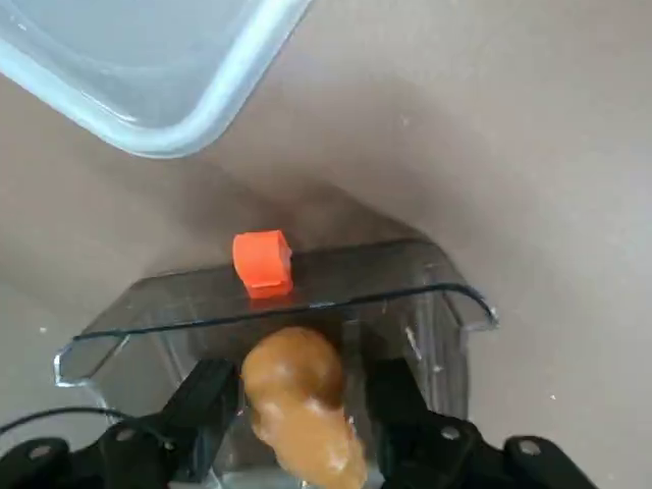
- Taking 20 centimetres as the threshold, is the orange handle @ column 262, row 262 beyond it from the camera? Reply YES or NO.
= NO
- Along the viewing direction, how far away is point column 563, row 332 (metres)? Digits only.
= 0.163
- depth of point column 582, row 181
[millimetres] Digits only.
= 136
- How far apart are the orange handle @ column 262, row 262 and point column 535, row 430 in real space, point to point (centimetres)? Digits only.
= 16.0
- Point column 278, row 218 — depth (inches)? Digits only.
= 5.7
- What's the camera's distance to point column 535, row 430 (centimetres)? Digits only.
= 18.7
